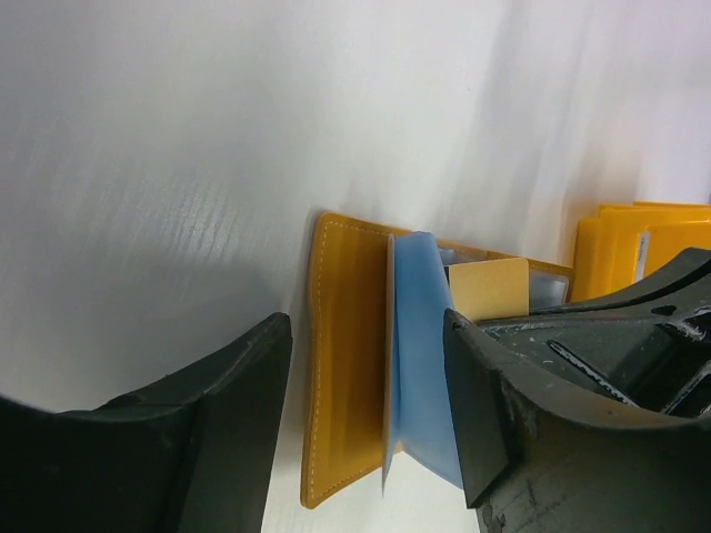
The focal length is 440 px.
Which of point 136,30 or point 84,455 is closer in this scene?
point 84,455

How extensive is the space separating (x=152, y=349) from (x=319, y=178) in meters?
0.078

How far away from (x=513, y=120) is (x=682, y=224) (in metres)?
0.197

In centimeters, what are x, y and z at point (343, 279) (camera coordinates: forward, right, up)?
(16.7, -0.6, -0.6)

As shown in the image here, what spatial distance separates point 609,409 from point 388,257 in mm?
119

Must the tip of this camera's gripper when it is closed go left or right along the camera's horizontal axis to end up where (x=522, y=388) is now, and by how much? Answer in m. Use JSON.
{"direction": "right", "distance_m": 0.030}

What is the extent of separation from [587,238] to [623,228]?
28 mm

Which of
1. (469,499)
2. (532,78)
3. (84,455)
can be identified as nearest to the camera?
(84,455)

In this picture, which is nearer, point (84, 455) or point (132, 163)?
point (84, 455)

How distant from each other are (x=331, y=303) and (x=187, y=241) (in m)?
0.060

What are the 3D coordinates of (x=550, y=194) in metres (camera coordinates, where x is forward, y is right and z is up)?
(0.283, 0.127, 0.046)

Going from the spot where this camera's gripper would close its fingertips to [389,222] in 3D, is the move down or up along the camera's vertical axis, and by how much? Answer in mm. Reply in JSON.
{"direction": "up", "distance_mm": 37}

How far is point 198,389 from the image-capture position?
80mm

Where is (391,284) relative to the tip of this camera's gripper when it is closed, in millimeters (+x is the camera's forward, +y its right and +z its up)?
(25, 12, 11)

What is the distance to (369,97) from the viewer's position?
0.164m

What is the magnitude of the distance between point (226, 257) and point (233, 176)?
0.082ft

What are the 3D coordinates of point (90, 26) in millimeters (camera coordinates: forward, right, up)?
(102, -64, 57)

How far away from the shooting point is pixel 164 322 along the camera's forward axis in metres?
0.124

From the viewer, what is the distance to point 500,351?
10.3 centimetres

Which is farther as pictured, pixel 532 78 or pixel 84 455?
pixel 532 78

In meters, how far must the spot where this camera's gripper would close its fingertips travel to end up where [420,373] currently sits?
0.036

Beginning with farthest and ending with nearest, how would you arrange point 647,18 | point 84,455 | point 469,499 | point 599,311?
point 647,18 → point 599,311 → point 469,499 → point 84,455

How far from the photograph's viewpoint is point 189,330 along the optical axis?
0.423 feet

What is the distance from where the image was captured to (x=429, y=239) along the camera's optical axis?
0.559 feet

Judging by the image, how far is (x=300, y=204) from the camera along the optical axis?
0.150 meters

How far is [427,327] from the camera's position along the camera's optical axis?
0.164 meters

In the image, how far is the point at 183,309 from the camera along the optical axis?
12.7 cm
